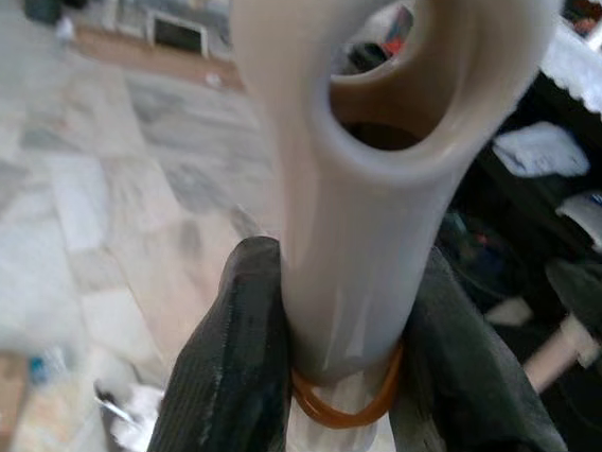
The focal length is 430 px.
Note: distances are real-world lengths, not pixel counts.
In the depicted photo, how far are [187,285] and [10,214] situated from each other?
1.405ft

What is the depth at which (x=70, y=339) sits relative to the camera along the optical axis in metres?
0.851

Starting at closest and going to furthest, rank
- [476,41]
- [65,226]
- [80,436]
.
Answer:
1. [476,41]
2. [80,436]
3. [65,226]

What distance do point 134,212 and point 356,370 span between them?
1.147 m

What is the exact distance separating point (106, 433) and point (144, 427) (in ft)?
0.226

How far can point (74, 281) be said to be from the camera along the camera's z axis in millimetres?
933

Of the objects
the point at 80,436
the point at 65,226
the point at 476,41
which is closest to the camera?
the point at 476,41

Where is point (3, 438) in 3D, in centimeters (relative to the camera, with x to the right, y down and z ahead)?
(-48.2, 34.5, 69.6)

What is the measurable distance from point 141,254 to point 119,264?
2.37 inches

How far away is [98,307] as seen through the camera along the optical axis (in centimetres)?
91.5

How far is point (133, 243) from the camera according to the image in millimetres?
1056

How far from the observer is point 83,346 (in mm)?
850

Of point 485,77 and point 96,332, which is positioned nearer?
point 485,77

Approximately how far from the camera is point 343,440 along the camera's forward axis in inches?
3.34

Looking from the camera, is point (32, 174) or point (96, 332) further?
point (32, 174)

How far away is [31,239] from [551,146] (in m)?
1.321

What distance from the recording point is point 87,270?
3.152 ft

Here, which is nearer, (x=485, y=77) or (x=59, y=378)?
(x=485, y=77)

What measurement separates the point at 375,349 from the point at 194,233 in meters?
1.130

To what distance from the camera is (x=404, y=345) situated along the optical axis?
0.068 metres

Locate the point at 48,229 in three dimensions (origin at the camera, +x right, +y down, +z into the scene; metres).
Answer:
(-0.582, 0.009, 0.991)

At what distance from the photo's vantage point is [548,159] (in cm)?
115.4

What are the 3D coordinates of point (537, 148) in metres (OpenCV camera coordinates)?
(0.643, -0.211, 1.168)
